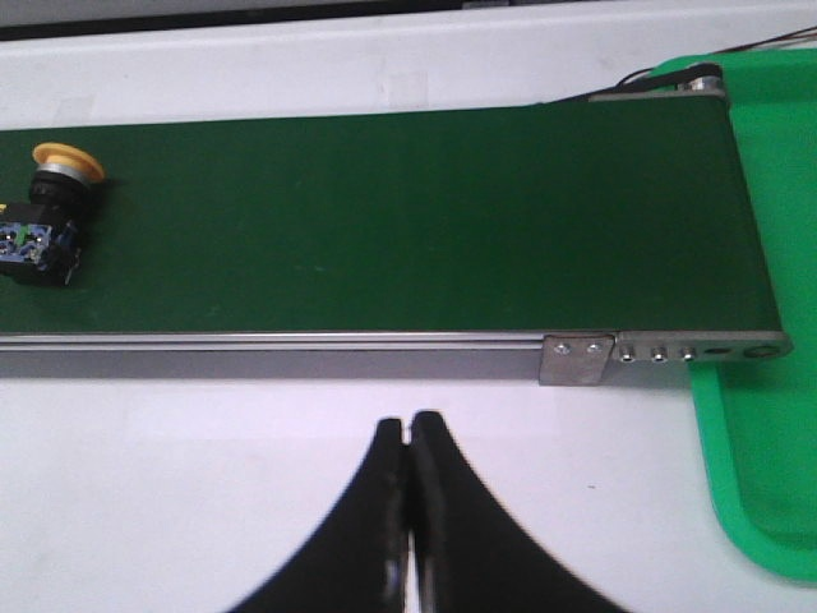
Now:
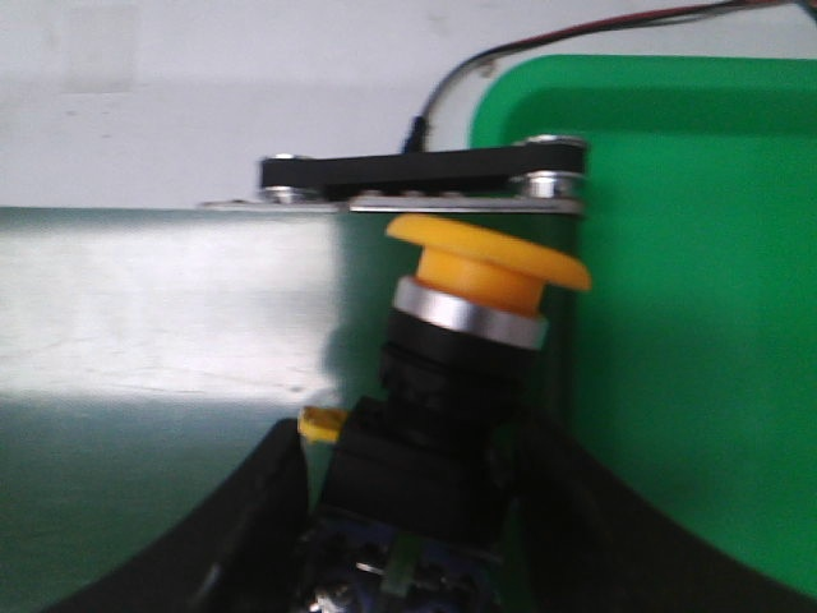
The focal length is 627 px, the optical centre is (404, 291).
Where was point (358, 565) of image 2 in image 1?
on the gripper
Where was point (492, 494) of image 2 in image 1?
on the gripper
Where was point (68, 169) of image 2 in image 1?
hidden
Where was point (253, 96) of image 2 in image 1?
hidden
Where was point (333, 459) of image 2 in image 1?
on the gripper
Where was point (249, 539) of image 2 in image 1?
on the gripper
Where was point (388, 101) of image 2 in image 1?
hidden
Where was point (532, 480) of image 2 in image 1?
on the gripper
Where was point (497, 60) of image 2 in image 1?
[647, 72]
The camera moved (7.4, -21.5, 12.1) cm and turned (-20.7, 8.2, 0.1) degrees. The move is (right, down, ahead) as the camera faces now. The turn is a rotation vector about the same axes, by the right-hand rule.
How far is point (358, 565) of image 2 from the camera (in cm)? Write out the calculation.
Same point in image 1: it moves with the camera, so can't triangulate
Depth ≈ 8.4 cm
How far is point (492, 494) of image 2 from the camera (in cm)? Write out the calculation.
Same point in image 1: it moves with the camera, so can't triangulate
Depth ≈ 8.4 cm
